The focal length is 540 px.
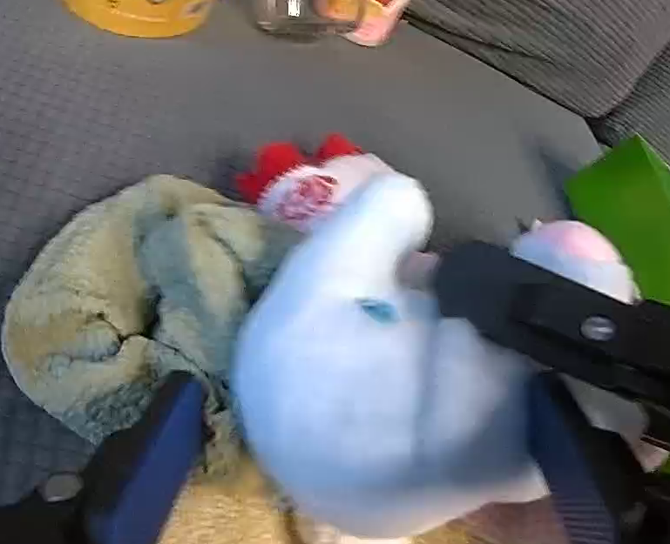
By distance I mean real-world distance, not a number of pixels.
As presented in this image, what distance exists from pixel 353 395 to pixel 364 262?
1.23 inches

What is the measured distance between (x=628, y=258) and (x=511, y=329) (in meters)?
0.26

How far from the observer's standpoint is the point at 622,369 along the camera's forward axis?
0.288ft

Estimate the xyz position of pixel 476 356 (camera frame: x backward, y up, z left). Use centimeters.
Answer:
(-11.4, -1.9, -3.1)

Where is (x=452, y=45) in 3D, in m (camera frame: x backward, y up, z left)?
(-0.404, 0.186, -0.095)

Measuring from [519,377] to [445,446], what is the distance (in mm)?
23

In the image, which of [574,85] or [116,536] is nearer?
[116,536]

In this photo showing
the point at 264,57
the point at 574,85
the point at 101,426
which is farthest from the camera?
the point at 574,85

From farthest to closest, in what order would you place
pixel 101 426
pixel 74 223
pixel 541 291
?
pixel 74 223 → pixel 101 426 → pixel 541 291

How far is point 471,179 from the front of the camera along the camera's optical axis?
0.999 feet

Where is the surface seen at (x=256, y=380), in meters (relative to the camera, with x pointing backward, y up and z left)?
(-0.119, -0.025, 0.018)

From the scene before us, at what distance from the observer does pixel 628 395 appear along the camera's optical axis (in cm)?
8.8

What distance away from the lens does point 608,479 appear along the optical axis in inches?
3.00

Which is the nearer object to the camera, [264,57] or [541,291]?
[541,291]

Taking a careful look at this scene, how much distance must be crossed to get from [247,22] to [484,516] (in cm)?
25.8

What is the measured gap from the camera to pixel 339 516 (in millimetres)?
116

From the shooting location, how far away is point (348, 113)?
0.27 m

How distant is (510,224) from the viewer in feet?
1.00

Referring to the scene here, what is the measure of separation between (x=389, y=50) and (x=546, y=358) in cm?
29.0

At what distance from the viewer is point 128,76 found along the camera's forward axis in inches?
7.78

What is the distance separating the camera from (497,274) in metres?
0.11

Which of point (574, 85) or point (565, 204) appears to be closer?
point (565, 204)

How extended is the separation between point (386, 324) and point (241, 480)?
56mm
